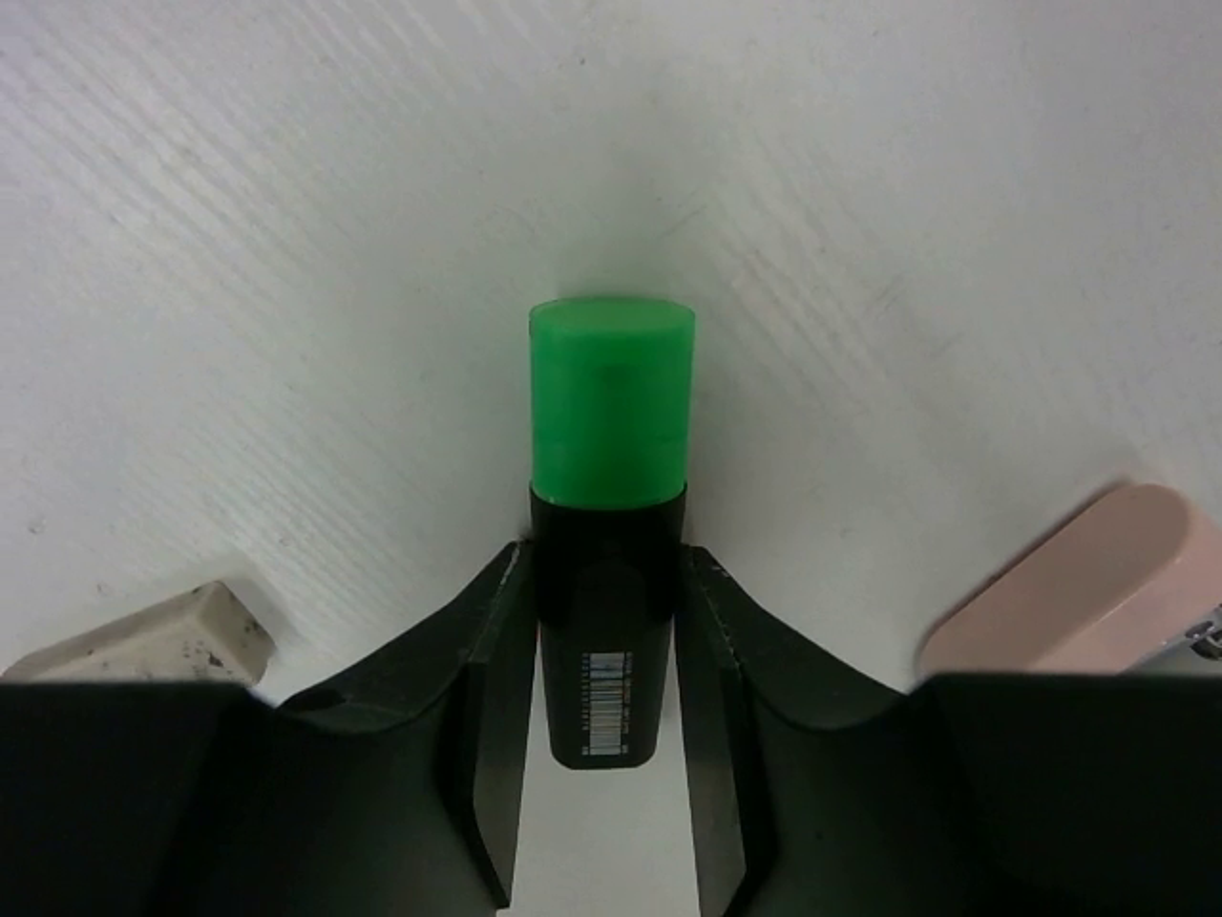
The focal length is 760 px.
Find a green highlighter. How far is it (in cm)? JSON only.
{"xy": [608, 354], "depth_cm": 11.2}
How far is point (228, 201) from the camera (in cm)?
11.4
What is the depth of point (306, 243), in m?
0.12
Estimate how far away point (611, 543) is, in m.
0.13
